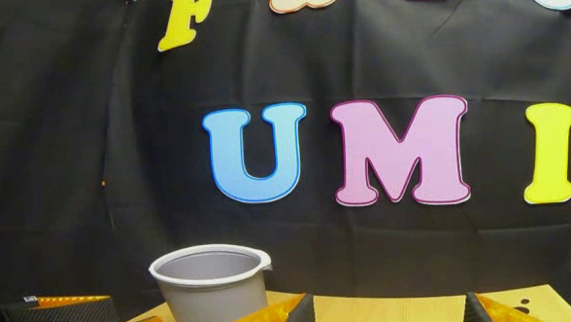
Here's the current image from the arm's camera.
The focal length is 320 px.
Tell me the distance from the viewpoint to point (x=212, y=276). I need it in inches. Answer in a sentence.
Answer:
Looking through the camera, point (x=212, y=276) is about 25.5 inches away.
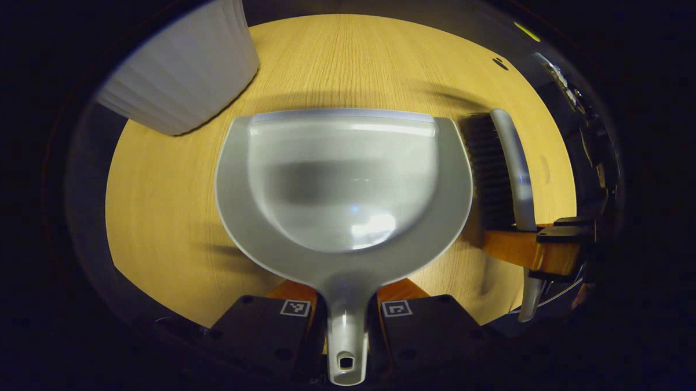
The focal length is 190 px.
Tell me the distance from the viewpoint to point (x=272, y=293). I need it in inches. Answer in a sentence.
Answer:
Looking through the camera, point (x=272, y=293) is about 3.4 inches away.
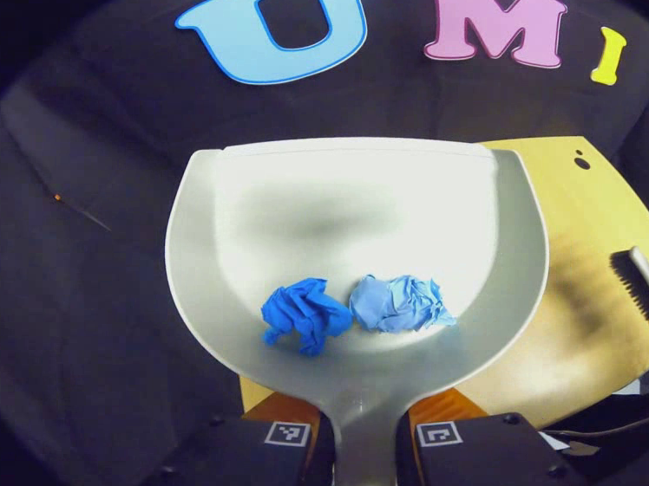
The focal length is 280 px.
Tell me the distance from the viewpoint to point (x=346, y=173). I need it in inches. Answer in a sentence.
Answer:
Looking through the camera, point (x=346, y=173) is about 5.5 inches away.
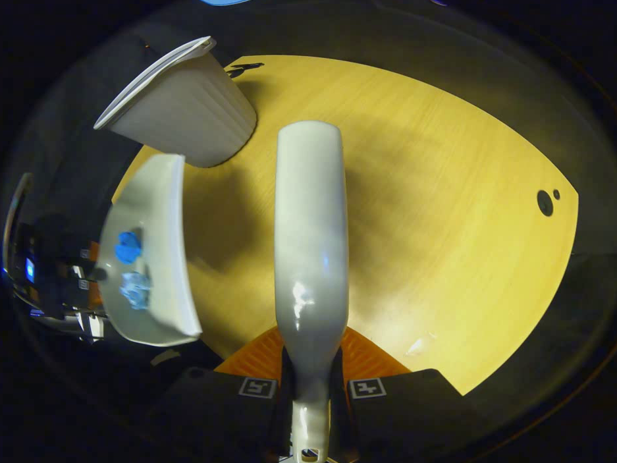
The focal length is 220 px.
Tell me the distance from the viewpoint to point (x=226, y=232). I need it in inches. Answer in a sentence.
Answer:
Looking through the camera, point (x=226, y=232) is about 8.7 inches away.
